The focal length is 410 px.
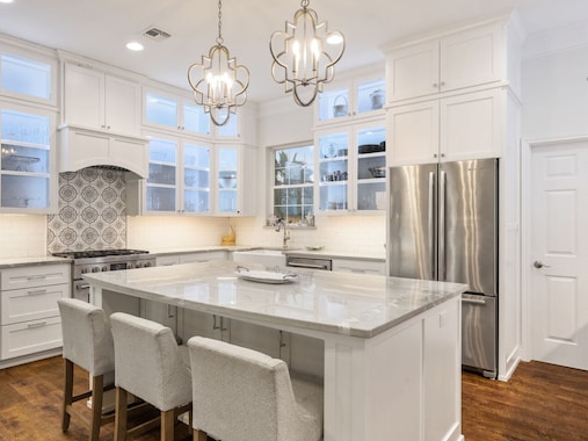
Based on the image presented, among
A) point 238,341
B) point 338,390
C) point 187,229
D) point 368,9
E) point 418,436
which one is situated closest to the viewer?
point 338,390

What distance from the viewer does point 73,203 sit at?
446 centimetres

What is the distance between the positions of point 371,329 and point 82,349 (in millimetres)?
1665

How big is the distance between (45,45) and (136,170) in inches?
58.8

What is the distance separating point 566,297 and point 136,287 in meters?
3.80

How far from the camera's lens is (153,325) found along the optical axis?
1.82 m

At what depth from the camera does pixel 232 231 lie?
6332 mm

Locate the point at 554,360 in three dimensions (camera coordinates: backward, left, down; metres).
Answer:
(-3.95, -2.42, 1.30)

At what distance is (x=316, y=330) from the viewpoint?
1552 mm

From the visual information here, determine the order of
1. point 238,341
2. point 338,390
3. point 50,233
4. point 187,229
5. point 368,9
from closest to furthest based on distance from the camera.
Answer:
point 338,390, point 238,341, point 368,9, point 50,233, point 187,229

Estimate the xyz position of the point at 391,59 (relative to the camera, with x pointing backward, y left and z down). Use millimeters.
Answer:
(-4087, -947, -1572)

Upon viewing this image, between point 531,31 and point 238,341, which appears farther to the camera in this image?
point 531,31

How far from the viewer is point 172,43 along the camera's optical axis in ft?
13.1

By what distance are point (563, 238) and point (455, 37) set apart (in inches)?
82.0

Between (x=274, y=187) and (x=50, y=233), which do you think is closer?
(x=50, y=233)

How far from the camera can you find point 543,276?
4.04m

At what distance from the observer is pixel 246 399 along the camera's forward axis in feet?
4.84

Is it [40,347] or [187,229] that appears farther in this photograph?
[187,229]

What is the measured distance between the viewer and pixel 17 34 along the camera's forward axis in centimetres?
370

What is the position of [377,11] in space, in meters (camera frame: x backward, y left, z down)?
(-3.44, -0.68, -1.73)

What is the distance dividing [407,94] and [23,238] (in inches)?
162

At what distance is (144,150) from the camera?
475cm

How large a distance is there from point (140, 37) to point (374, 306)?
136 inches
